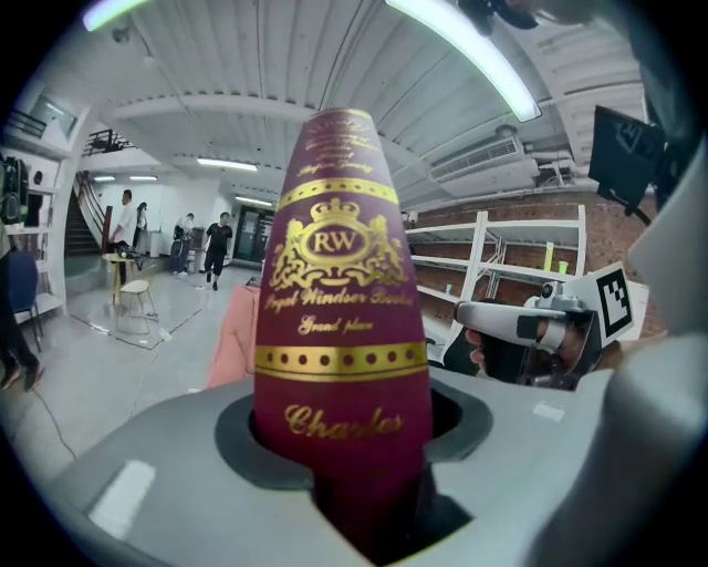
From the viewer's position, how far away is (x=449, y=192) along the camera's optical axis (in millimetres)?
2155

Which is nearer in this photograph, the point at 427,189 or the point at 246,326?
the point at 246,326

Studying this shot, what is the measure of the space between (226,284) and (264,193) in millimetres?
3129

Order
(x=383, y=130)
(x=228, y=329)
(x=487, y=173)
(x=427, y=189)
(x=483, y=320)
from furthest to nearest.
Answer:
1. (x=427, y=189)
2. (x=383, y=130)
3. (x=487, y=173)
4. (x=228, y=329)
5. (x=483, y=320)

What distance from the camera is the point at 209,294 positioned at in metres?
2.744

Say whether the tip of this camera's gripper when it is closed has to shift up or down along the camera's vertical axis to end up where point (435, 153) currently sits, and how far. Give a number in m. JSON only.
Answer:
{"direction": "up", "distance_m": 1.807}

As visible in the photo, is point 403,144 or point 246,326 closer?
point 246,326

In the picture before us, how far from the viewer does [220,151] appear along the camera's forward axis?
231.2cm

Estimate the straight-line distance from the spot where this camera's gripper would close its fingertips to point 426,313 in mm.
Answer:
2975

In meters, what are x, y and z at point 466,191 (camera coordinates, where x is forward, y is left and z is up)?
(1.951, -1.650, 1.317)

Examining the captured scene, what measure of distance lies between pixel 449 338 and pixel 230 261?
21.727ft

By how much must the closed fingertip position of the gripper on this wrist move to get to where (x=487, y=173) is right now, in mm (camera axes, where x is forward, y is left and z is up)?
(1306, -1571, 1325)

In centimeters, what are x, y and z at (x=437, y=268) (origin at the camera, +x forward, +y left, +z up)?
(263.0, -144.8, 23.3)

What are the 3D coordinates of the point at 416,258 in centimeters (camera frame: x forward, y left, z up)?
(233.4, -94.7, 34.8)

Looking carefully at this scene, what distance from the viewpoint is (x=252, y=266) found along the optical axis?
5.538 m

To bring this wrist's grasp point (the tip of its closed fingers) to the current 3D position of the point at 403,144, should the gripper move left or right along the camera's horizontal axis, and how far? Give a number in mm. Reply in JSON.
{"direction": "right", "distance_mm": 686}

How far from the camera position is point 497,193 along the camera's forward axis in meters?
1.646

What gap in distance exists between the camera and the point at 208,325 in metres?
1.856

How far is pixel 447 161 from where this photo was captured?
65.80 inches

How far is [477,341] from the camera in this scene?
0.167 meters

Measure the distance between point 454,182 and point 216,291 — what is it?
4.686m

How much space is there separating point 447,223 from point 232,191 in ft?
19.762

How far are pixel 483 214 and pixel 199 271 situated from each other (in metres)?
6.146

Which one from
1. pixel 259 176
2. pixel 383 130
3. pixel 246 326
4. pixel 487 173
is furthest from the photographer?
pixel 259 176

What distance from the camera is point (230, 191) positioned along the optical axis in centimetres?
419.5

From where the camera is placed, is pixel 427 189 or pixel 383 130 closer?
pixel 383 130

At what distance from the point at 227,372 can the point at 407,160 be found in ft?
9.240
